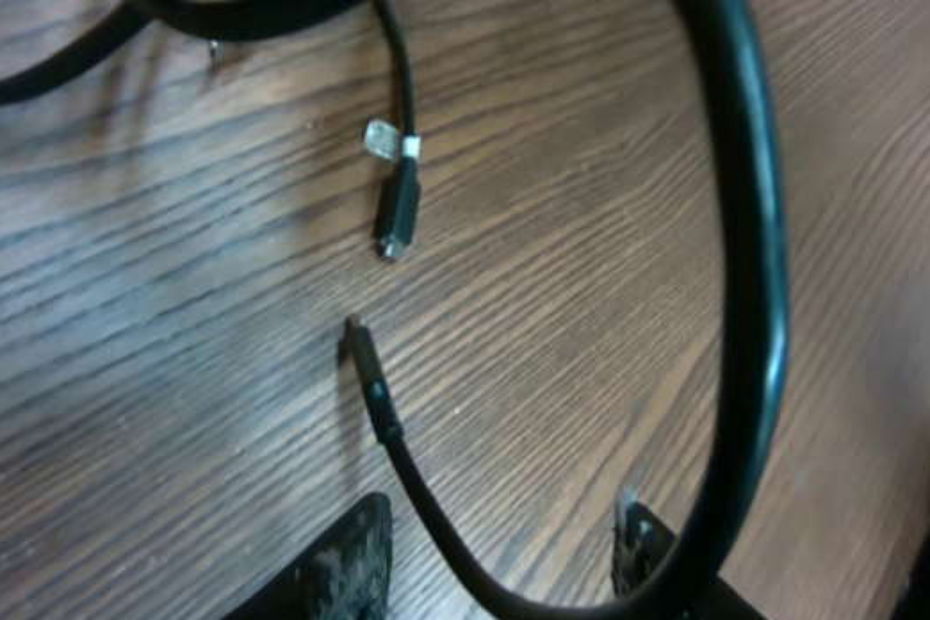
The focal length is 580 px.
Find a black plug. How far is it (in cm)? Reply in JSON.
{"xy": [396, 216], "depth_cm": 18.1}
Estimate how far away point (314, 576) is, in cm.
6.5
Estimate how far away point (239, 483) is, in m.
0.151
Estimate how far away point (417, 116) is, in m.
0.193
